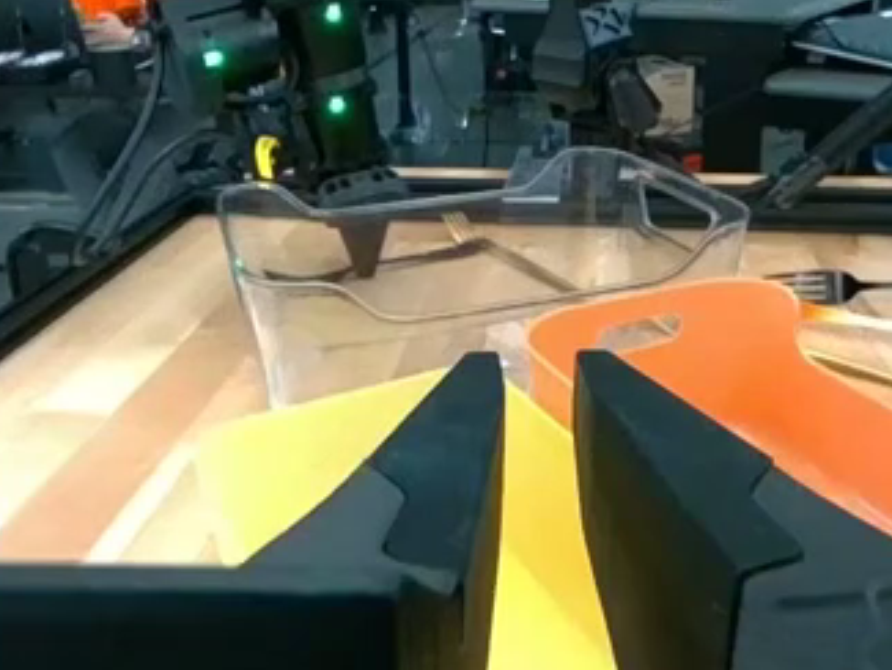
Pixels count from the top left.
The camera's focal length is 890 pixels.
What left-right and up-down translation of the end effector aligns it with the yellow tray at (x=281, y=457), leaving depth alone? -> 3.1 inches left and 6.0 inches down
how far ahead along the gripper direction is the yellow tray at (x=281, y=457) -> 8.2 inches
